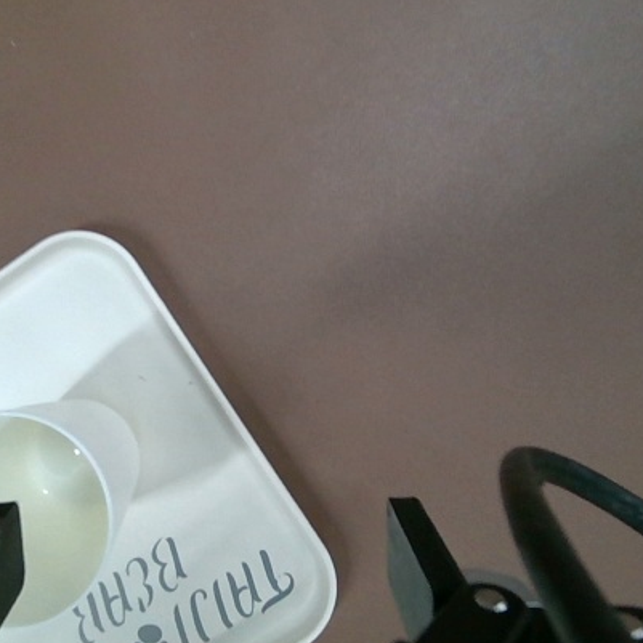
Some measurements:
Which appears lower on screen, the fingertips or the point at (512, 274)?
The fingertips.
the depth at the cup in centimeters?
29.4 cm.
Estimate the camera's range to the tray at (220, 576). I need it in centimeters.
29.1 cm.
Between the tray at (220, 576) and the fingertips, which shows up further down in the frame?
The tray at (220, 576).
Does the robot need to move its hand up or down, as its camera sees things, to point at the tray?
Down.
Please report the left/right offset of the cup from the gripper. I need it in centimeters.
Left by 7.5 cm.
